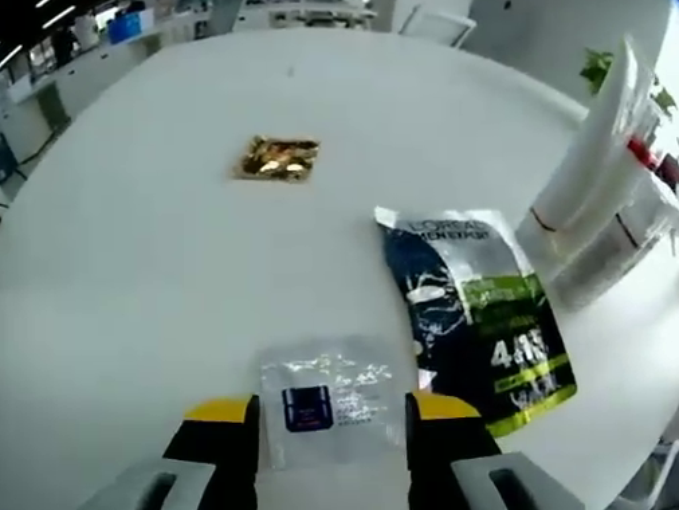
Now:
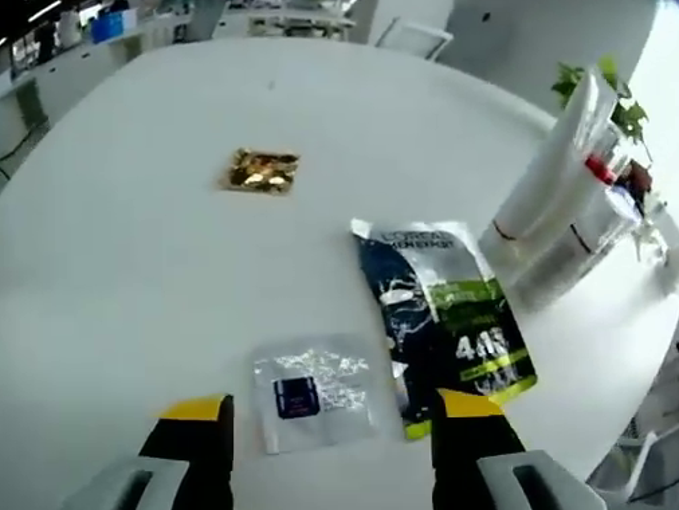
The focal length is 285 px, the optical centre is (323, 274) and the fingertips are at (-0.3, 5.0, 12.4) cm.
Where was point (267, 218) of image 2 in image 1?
[284, 207]
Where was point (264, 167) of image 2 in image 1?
[281, 154]
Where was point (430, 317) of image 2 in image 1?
[462, 318]
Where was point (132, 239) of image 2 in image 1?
[143, 233]
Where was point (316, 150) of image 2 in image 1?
[336, 138]
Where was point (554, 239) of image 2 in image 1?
[598, 230]
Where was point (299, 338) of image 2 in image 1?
[314, 340]
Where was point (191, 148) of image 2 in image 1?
[205, 138]
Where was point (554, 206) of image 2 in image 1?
[596, 193]
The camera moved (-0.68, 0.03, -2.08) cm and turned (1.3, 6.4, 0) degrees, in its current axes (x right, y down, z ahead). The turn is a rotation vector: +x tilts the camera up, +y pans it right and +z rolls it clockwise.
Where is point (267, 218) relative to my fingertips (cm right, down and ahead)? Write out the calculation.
In image 1: (284, 207)
Lens distortion: small
Corrected for the turn = (284, 207) rotated by (-1.3, -6.4, 0) degrees = (251, 212)
Parallax in x = 251 - 267 = -16 px
Pixels from centre = 251 - 323 = -72 px
Depth = (focal length · move right - pixels from centre · move ahead) / parallax = (285 · (-0.68) - (-72) · (-2.08)) / (-16) = (-193.8 - 149.76) / (-16) = -343.56 / (-16) = 21.5 cm
Right of the camera ≈ -4.3 cm
Down from the camera ≈ -4.4 cm
From the fingertips = (right, down, depth) - fingertips = (-4.3, -4.4, 21.5) - (-0.3, 5.0, 12.4) = (-4.0, -9.4, 9.1) cm
Between the fingers? no
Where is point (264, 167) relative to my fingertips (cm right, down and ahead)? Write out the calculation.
In image 1: (281, 154)
Lens distortion: too large to triangulate
Depth by eye ≈ 24.6 cm
Right of the camera ≈ -5.4 cm
Down from the camera ≈ -9.9 cm
From the fingertips = (right, down, depth) - fingertips = (-5.4, -9.9, 24.6) - (-0.3, 5.0, 12.4) = (-5.1, -14.9, 12.2) cm
Between the fingers? no
